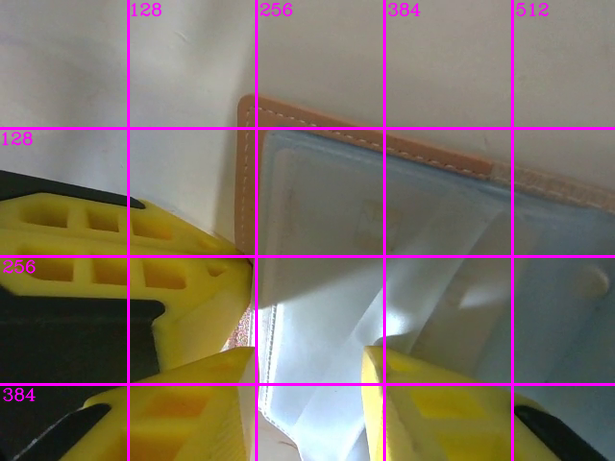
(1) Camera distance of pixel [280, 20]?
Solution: around 3.2 inches
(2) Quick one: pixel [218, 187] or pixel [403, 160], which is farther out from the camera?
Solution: pixel [218, 187]
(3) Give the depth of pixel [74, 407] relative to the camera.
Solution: around 3.0 inches
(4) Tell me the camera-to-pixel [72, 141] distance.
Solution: around 5.7 inches
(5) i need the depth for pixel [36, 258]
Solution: around 3.1 inches
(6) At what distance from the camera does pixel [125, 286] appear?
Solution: around 3.2 inches
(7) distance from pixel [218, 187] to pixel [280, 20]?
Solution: around 1.9 inches
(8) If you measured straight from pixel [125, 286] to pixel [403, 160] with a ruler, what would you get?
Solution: around 2.5 inches
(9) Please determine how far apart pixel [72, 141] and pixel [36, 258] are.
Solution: around 3.3 inches
